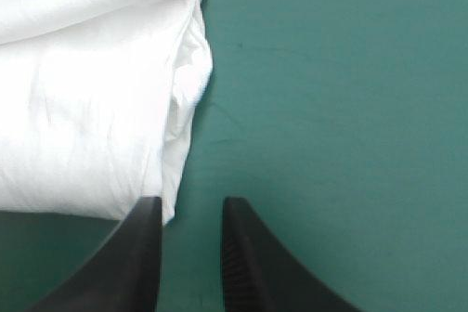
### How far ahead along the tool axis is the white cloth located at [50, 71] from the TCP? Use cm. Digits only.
14.9

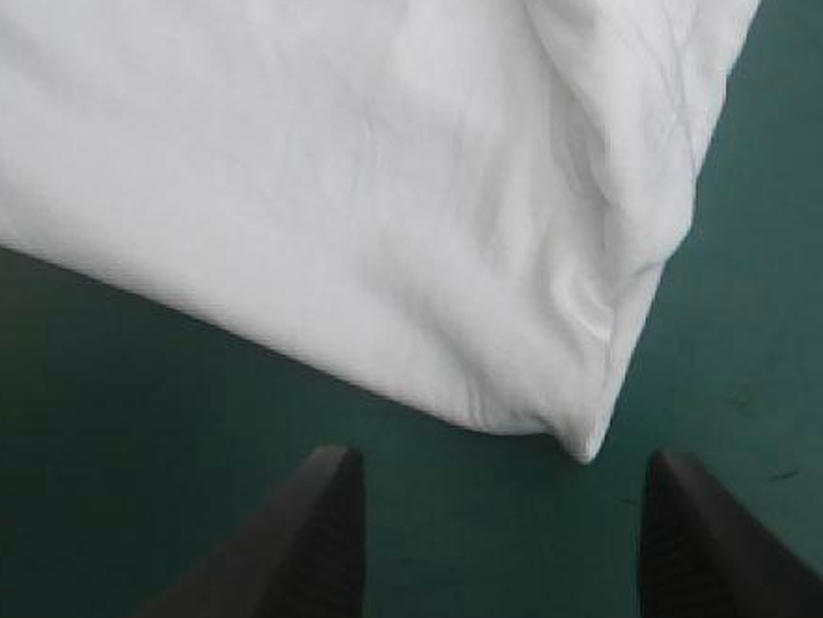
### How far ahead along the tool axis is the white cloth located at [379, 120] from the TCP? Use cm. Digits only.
16.5

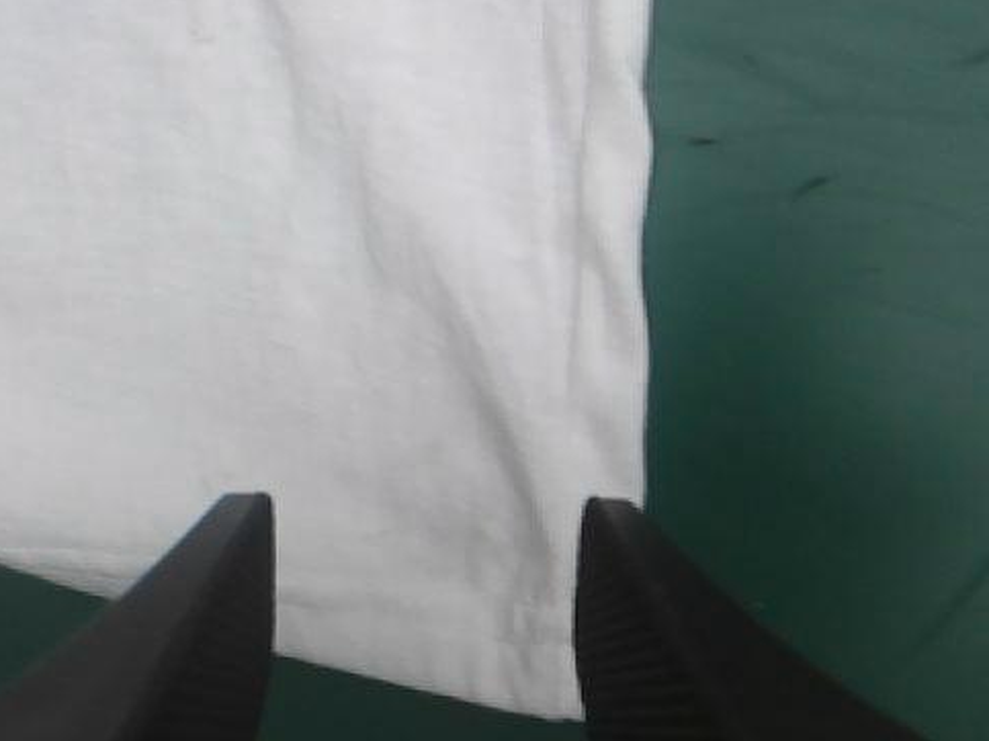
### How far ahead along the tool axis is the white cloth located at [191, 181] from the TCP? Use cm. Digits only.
9.1

